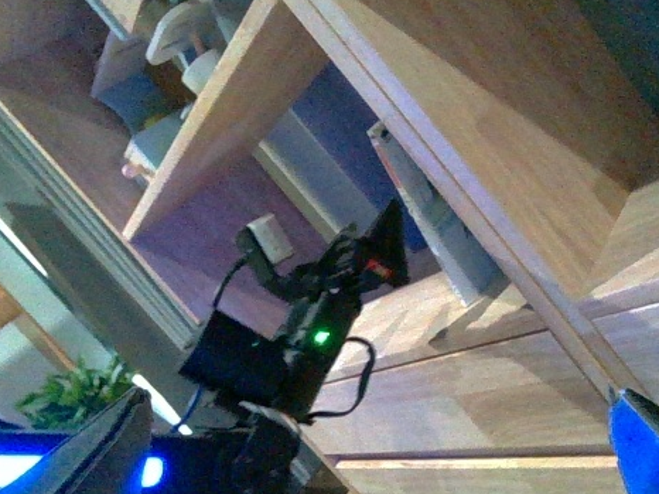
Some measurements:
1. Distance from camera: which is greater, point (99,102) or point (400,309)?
Point (99,102)
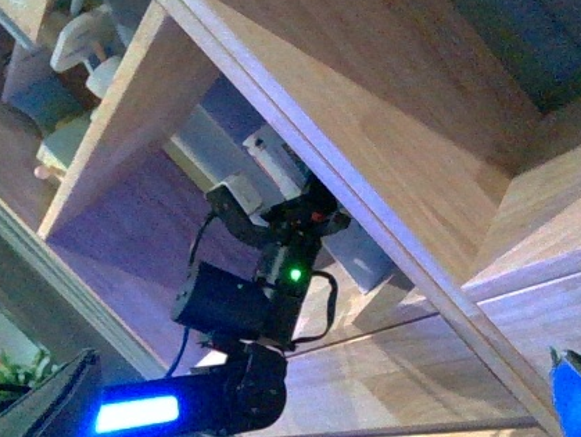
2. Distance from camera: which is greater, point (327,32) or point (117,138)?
Point (117,138)
